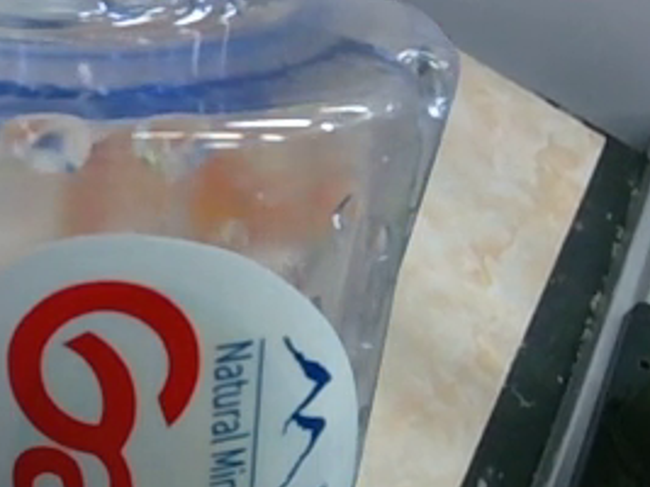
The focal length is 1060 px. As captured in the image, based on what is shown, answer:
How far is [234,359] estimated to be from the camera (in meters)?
0.066

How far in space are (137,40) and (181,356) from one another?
20 millimetres

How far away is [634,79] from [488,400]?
343mm

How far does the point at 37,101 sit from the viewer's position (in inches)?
2.35

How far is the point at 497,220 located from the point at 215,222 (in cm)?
62.5

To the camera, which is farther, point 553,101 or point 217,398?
point 553,101

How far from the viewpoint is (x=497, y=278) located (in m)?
0.646

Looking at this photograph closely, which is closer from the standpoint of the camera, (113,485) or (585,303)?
(113,485)

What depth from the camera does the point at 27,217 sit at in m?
0.060

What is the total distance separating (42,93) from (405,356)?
1.722 feet

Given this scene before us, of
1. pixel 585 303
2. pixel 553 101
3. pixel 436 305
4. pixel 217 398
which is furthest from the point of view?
pixel 553 101

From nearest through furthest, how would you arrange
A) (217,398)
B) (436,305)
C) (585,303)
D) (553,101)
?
(217,398) < (436,305) < (585,303) < (553,101)

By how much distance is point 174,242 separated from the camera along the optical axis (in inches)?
2.43

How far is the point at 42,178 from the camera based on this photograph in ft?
0.194

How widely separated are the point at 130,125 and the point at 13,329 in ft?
0.048

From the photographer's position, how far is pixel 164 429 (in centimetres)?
6.6

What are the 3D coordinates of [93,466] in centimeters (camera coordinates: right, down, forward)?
(-1.5, 1.4, 6.6)

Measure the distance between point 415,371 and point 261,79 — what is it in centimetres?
51.6

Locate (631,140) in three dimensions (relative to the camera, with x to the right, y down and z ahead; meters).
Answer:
(0.220, -0.076, 0.855)

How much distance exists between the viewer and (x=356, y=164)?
6.8 centimetres

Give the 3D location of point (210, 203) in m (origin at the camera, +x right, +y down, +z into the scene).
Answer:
(-0.007, -0.002, 0.062)

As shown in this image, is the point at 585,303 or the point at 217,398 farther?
the point at 585,303

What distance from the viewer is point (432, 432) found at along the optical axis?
55.3 centimetres
